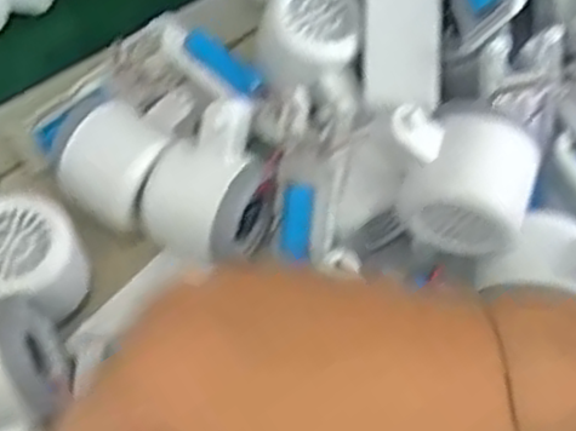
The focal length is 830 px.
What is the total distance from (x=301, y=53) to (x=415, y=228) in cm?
11.8

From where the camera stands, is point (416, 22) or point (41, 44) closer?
point (416, 22)

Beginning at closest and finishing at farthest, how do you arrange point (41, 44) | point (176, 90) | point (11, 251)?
1. point (11, 251)
2. point (176, 90)
3. point (41, 44)

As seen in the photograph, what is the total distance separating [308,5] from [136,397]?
0.997ft

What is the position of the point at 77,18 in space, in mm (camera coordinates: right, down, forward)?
(-136, -126, 556)

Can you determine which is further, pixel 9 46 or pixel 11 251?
pixel 9 46

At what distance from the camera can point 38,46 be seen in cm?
56.2

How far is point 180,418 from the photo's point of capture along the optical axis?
19.9 cm

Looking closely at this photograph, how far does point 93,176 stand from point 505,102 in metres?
0.21

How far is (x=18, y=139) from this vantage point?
485 mm

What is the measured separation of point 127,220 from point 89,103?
0.08 m

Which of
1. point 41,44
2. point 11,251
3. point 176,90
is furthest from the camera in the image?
point 41,44

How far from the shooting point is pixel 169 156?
426 mm

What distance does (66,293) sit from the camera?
411 mm

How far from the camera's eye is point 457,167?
378 millimetres

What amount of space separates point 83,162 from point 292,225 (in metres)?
0.11

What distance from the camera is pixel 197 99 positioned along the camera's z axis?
46.5cm

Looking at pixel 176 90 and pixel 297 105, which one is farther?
pixel 176 90

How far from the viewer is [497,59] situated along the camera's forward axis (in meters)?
0.41

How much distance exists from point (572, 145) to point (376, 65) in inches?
4.28

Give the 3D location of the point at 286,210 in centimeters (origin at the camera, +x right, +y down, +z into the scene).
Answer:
(-0.1, -0.2, 42.5)

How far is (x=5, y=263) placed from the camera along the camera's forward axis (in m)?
0.40

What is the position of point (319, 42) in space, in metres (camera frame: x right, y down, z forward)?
(0.017, -0.089, 0.449)
